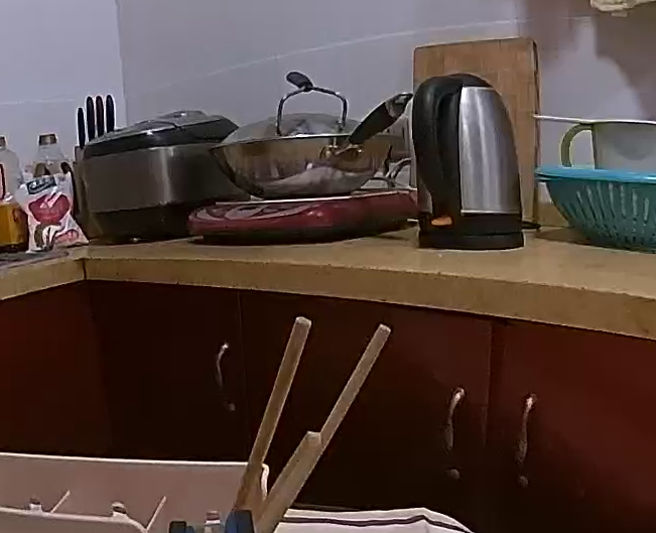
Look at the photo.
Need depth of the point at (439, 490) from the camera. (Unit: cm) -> 67.3
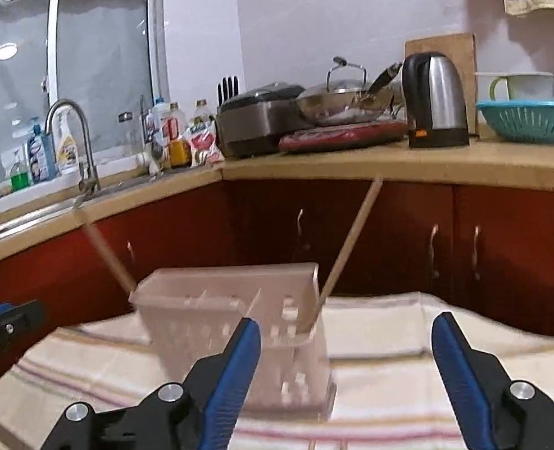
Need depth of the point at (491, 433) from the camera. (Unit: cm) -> 5.4
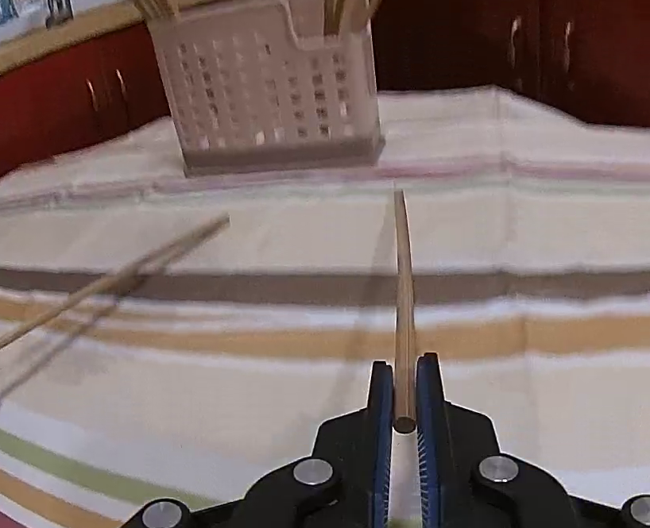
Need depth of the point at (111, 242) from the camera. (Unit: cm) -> 36.2
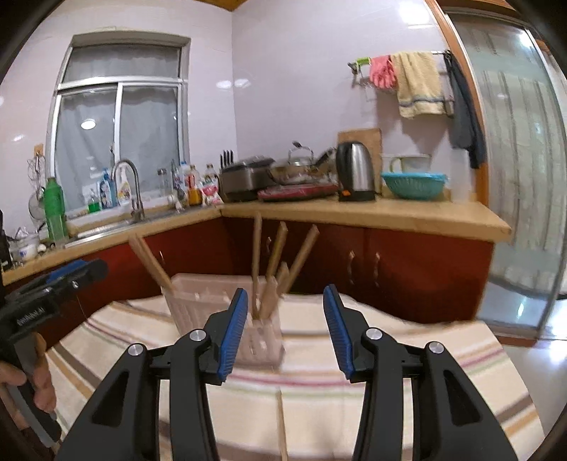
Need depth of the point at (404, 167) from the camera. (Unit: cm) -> 77.5
